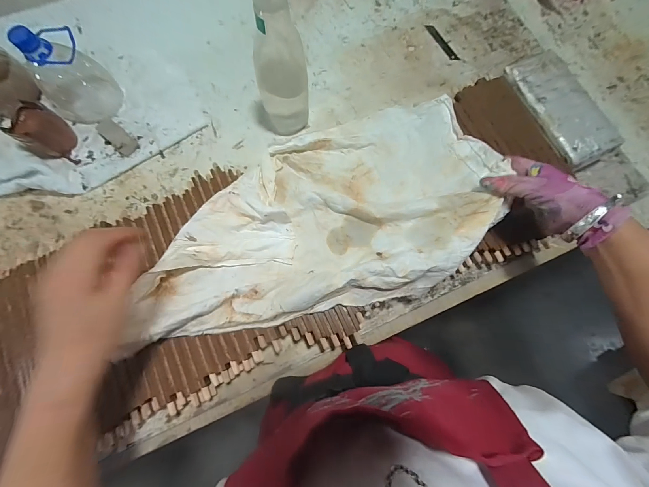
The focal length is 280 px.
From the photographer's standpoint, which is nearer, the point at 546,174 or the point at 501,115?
the point at 546,174

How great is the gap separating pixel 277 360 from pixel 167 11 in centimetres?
72.2

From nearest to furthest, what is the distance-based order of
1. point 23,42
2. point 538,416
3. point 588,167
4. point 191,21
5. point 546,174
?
point 538,416 < point 546,174 < point 23,42 < point 588,167 < point 191,21

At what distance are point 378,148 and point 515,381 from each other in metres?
1.58

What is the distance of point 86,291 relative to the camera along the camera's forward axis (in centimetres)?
23.9

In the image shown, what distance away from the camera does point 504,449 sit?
0.17 m

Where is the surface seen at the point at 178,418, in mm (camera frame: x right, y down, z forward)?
(-209, 251, 404)

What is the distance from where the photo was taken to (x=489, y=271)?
461 millimetres

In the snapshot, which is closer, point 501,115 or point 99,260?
point 99,260

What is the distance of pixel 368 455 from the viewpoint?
190 millimetres

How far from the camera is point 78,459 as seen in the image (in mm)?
230

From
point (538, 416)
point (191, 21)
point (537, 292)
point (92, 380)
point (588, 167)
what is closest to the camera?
point (538, 416)

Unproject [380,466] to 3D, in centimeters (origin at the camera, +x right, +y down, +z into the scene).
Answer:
(3.6, 14.5, 18.3)

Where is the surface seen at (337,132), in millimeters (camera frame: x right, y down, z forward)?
(22, -181, 458)

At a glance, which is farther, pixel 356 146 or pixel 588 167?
pixel 588 167

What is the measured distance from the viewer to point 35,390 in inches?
8.70

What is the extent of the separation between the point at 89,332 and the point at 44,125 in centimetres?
41.3

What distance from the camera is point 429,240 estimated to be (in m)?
0.39

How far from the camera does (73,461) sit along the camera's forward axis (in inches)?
8.93

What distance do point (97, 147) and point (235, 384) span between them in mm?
470

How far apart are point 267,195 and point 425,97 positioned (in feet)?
1.24

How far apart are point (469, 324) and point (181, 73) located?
1286mm

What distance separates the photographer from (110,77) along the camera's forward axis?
0.52 meters
